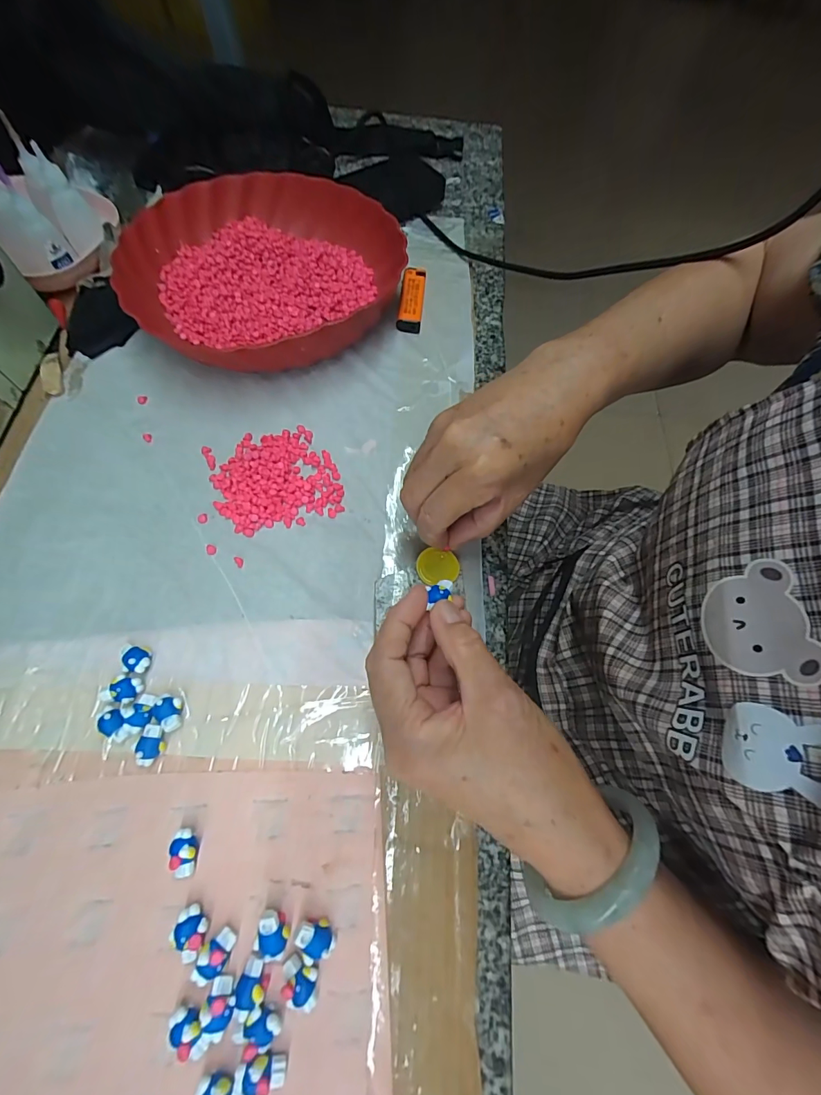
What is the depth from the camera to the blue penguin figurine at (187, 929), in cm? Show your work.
Opposite edges: (201, 905), (179, 955)
Physical size across the line of sight ≈ 2.8 cm
Size in the image = √((201 − 179)² + (955 − 905)²) = 55 px
Focal length ≈ 410 px
Distance from the camera = focal length × physical size / size in the image = 410 × 2.8 / 55 = 20.9 cm
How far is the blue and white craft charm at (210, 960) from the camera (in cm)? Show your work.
Opposite edges: (228, 926), (200, 987)
Physical size across the line of sight ≈ 3.3 cm
Size in the image = √((228 − 200)² + (987 − 926)²) = 67 px
Distance from the camera = focal length × physical size / size in the image = 410 × 3.3 / 67 = 20.2 cm
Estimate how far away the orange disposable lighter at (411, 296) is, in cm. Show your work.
Opposite edges: (416, 268), (406, 333)
Physical size across the line of sight ≈ 6.3 cm
Size in the image = √((416 − 406)² + (333 − 268)²) = 66 px
Distance from the camera = focal length × physical size / size in the image = 410 × 6.3 / 66 = 39.1 cm
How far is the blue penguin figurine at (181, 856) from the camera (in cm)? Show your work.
Opposite edges: (187, 827), (179, 879)
Physical size across the line of sight ≈ 2.8 cm
Size in the image = √((187 − 179)² + (879 − 827)²) = 53 px
Distance from the camera = focal length × physical size / size in the image = 410 × 2.8 / 53 = 21.7 cm
